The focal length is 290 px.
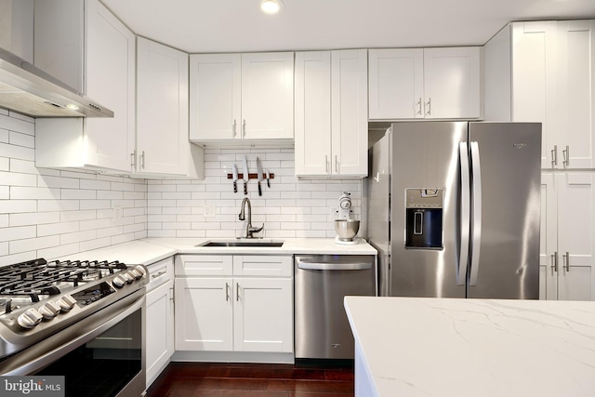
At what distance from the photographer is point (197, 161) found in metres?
2.70

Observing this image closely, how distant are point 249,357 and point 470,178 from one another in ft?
6.92

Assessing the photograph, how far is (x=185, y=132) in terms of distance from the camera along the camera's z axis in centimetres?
248

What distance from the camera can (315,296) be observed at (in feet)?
7.25

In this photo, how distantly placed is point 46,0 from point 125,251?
1.61 meters

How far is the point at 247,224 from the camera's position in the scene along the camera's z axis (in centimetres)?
283

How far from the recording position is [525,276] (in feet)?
6.03

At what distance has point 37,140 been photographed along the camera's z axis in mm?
1728

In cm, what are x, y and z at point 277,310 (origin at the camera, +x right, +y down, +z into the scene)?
(-16, 87, 224)

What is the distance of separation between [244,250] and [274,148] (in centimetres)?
110

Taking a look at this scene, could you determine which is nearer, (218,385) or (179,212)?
(218,385)

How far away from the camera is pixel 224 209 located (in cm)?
286

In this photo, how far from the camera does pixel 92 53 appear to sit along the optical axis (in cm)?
176

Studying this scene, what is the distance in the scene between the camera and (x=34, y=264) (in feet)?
5.15

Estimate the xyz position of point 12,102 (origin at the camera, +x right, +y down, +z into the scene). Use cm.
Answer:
(-142, -48, 143)

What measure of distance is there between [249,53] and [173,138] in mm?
978

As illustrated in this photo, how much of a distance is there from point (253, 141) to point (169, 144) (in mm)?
698

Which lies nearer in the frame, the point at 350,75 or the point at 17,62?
the point at 17,62

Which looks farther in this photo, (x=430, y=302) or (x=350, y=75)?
(x=350, y=75)

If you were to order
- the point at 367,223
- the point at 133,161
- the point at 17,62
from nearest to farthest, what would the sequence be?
the point at 17,62 → the point at 133,161 → the point at 367,223

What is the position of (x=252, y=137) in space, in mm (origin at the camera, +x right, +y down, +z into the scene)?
(-390, -530, 2480)

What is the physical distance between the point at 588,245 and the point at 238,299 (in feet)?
8.28

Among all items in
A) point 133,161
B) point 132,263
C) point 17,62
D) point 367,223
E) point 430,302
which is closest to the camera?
point 430,302
